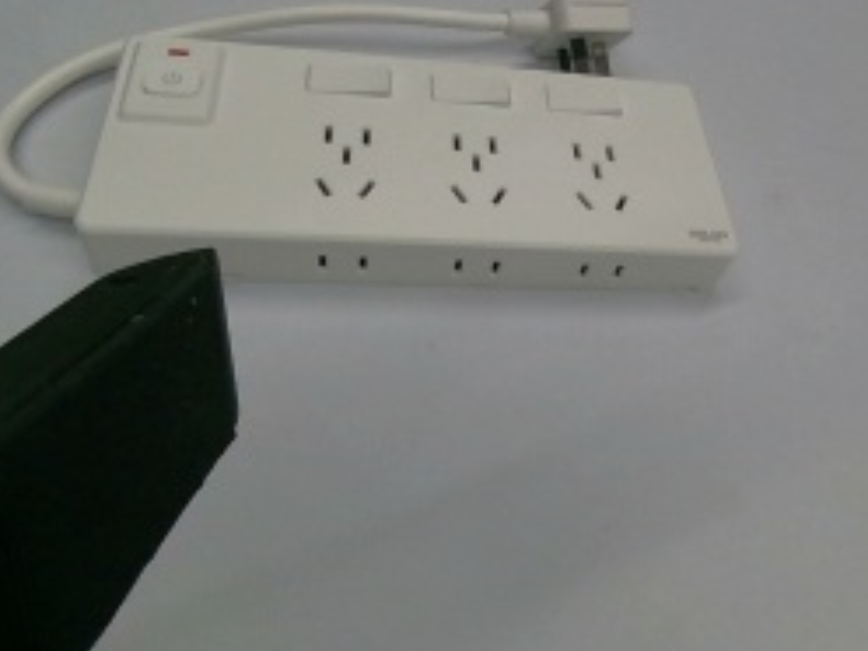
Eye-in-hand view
How long would the power strip @ 355,169 be if I held it up to a ruler? (in centimetres) Answer in a sentence.
Judging from the image, the power strip @ 355,169 is about 20.7 cm long.
